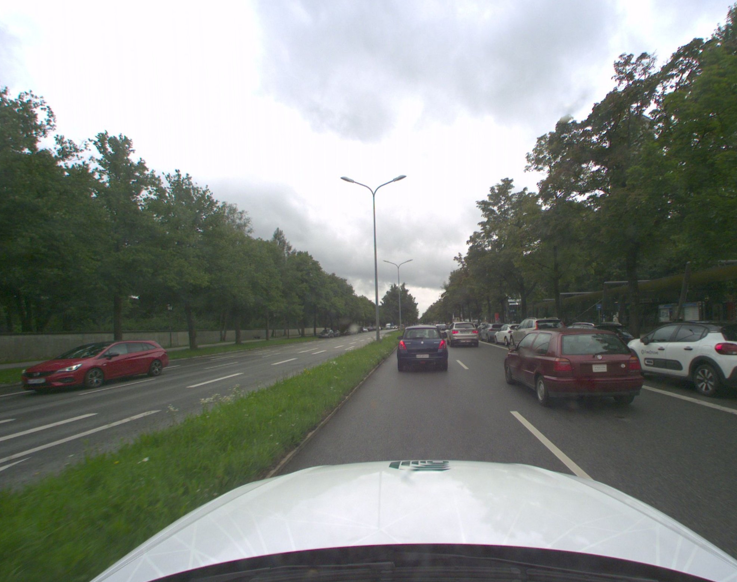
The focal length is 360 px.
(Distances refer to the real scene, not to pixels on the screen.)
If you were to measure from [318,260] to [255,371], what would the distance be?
51.7 meters

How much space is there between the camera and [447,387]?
844 centimetres

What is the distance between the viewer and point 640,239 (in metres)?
12.2

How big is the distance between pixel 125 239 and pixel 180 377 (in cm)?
1379

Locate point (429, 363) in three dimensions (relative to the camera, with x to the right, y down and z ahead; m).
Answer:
(1.90, 2.22, 10.88)

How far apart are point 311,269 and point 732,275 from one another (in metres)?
52.8

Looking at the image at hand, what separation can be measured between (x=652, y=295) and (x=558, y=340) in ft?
95.7

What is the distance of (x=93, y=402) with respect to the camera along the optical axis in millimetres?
9608

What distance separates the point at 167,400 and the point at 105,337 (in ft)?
114

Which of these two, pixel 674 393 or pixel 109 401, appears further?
pixel 109 401

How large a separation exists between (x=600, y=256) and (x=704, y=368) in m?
7.16

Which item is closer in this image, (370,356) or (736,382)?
(736,382)

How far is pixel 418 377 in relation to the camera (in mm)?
10385

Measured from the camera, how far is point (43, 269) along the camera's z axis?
23.6 m

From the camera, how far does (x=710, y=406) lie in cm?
544

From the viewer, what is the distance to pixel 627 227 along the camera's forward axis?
1141 cm

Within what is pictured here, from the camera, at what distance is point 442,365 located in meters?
11.1

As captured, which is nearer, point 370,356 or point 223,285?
point 370,356

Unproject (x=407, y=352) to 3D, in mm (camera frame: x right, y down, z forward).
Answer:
(1240, 1888, 11045)

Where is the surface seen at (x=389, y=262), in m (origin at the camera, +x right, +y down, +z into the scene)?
(3.24, -3.84, 51.25)

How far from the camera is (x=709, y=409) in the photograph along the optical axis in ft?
17.3

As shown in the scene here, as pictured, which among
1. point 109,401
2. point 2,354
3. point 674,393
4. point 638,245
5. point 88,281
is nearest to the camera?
point 674,393

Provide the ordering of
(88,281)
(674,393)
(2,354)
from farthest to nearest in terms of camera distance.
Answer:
(2,354)
(88,281)
(674,393)
